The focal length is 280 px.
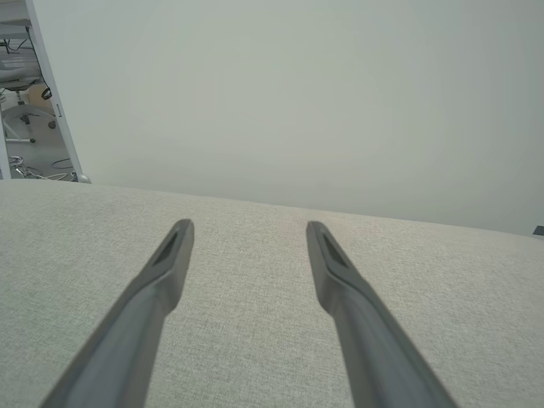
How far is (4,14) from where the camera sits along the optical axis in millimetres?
744

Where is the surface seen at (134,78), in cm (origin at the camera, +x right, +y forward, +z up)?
(-32.1, 62.1, 29.5)

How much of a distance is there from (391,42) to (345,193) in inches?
11.53

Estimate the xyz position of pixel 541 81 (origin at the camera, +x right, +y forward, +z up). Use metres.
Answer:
(0.428, 0.471, 0.196)

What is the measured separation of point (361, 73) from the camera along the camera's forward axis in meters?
0.519

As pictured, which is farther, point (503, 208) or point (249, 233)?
point (503, 208)

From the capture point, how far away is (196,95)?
60.8 cm

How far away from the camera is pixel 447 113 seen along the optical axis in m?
0.522

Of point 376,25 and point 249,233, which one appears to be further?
point 376,25

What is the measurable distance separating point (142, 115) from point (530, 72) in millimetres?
754

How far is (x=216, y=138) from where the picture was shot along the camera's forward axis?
646mm

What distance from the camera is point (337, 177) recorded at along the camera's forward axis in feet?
2.049

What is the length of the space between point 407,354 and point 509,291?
0.335 m

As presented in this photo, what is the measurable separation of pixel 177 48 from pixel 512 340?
26.64 inches

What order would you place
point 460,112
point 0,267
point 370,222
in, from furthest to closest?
point 460,112
point 370,222
point 0,267

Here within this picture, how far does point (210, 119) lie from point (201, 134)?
4.5 centimetres

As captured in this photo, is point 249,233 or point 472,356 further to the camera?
point 249,233

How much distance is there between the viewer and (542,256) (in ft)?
1.252

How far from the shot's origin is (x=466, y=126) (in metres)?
0.526

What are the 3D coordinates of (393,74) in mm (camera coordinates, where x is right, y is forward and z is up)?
(211, 511, 226)

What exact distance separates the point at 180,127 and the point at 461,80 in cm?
55.8

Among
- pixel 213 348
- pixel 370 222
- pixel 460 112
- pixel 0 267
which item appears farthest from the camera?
pixel 460 112

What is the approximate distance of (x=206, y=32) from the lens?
1.772ft
